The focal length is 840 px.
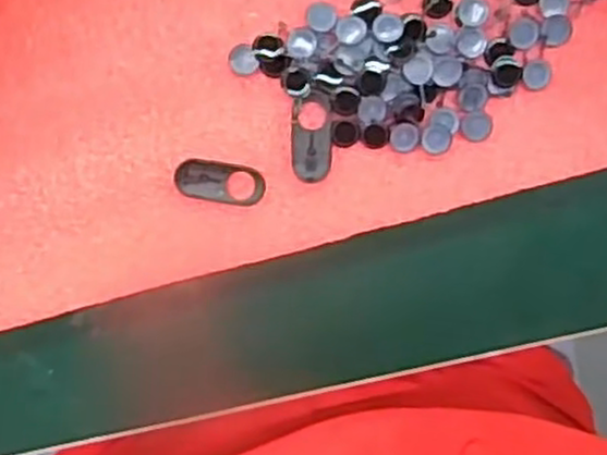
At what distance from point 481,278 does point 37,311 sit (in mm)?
167

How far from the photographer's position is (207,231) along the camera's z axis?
0.302 meters

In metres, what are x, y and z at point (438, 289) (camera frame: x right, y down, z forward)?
(0.052, 0.024, 0.325)

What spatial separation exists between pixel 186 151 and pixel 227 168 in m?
0.016

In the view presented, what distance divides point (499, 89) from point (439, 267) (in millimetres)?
71

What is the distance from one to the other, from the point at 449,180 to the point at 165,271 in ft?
0.355

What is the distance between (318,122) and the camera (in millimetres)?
300

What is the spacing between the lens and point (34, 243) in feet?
0.984

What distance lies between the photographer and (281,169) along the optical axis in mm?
301

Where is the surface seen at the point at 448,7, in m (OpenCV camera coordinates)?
(0.051, -0.077, 0.294)

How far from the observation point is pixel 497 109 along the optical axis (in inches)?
11.95

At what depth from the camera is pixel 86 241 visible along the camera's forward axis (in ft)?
0.987

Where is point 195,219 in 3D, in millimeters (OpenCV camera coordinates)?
(-39, -3, 301)

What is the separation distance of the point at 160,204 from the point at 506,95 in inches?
5.13

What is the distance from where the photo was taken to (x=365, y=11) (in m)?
0.297

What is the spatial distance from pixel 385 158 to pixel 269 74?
51 mm

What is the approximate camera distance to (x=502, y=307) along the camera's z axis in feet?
1.061

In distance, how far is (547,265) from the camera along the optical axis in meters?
0.322
